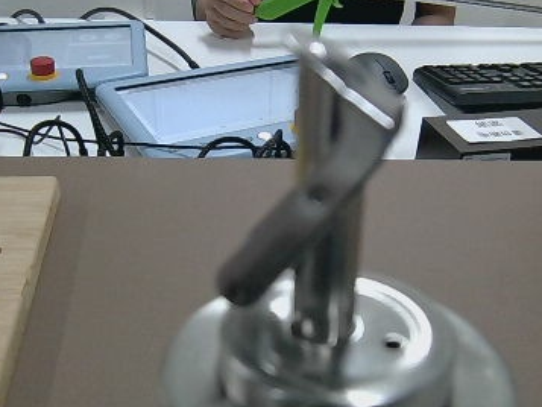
**Question:** From the camera, how far is the spot at pixel x=245, y=236 in inches?
**Answer:** 17.5 inches

**Question:** What's the camera's distance to the spot at pixel x=319, y=69 in inches?
**Answer:** 5.7 inches

**Question:** How far is the spot at pixel x=345, y=195 from where the picture was taken in inches?
**Answer:** 5.8 inches

**Question:** how far away is the spot at pixel x=228, y=293 from the camera in this shot
(Unit: inches)
**Answer:** 6.3 inches

**Question:** which one is more distant the spot at pixel x=515, y=255 or the spot at pixel x=413, y=170
**Answer:** the spot at pixel x=413, y=170

